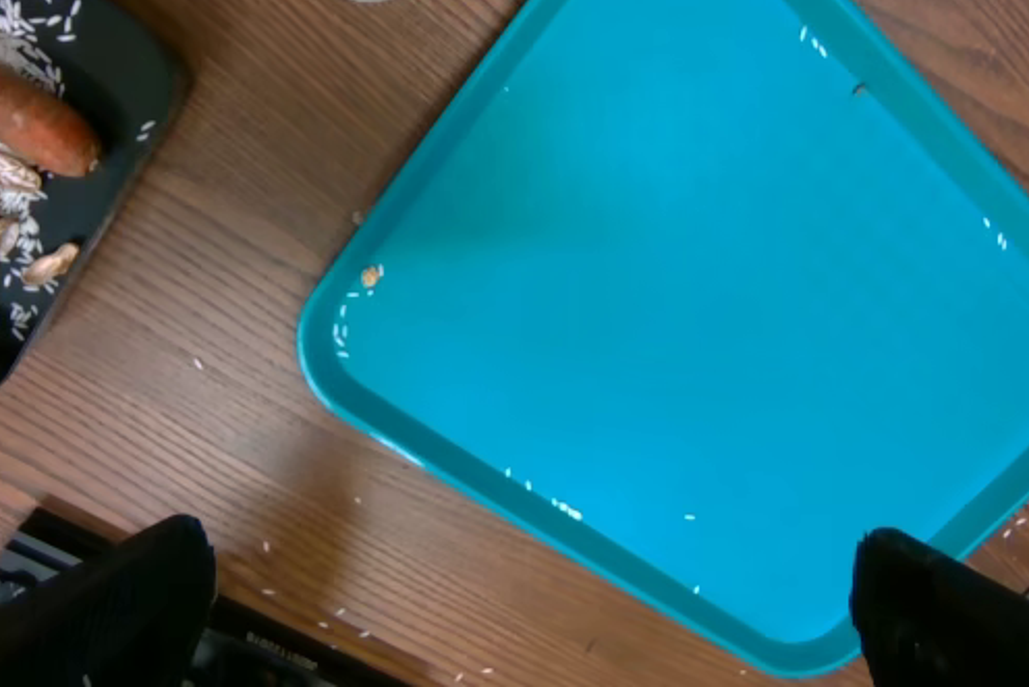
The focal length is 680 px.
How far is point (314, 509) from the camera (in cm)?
37.1
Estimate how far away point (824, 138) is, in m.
0.33
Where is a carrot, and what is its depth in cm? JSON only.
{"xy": [32, 123], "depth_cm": 26.0}
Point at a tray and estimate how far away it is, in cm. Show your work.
Location: (733, 333)
Endpoints: (562, 550), (920, 82)
Span in pixels = √((920 - 562)² + (550 - 82)²) = 589 px
Physical span ≈ 30.3 cm
Depth = focal length × physical span / span in pixels = 680 × 30.3 / 589 = 35.0 cm
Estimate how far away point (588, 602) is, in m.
0.42
